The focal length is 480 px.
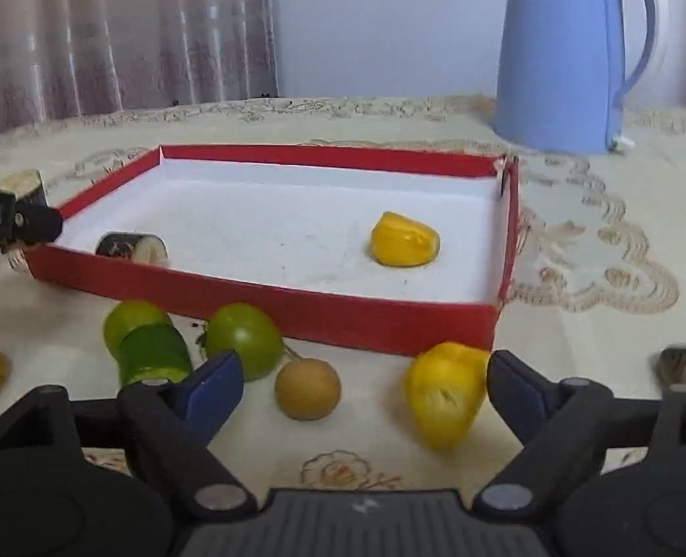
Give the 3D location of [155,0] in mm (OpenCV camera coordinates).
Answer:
(-485, -690, 1028)

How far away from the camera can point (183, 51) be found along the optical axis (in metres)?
1.185

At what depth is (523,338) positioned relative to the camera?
0.227m

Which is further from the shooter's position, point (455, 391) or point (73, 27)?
point (73, 27)

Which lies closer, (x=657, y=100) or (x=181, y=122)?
(x=181, y=122)

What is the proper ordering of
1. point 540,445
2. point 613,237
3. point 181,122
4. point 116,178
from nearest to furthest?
point 540,445 < point 613,237 < point 116,178 < point 181,122

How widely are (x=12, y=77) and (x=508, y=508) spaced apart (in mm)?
1182

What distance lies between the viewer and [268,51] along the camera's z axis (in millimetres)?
1368

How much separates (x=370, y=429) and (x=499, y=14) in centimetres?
108.2

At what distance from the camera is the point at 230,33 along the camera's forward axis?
1277 millimetres

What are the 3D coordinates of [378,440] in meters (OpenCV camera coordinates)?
(0.013, 0.063, 0.182)

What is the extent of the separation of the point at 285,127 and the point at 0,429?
542 mm

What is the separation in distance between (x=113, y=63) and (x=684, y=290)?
118.2cm

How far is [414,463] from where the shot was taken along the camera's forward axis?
0.172m

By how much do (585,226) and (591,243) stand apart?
26mm

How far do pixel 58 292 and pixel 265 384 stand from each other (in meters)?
0.172

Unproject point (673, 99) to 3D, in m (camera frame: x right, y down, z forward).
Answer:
(0.698, -0.365, 0.808)

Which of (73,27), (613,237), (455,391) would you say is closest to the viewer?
(455,391)

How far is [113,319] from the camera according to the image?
0.215 metres

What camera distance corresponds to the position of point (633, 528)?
0.150 ft

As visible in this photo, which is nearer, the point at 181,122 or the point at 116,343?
the point at 116,343

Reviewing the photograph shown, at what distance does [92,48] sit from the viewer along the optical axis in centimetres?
96.1

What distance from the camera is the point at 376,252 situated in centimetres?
29.0
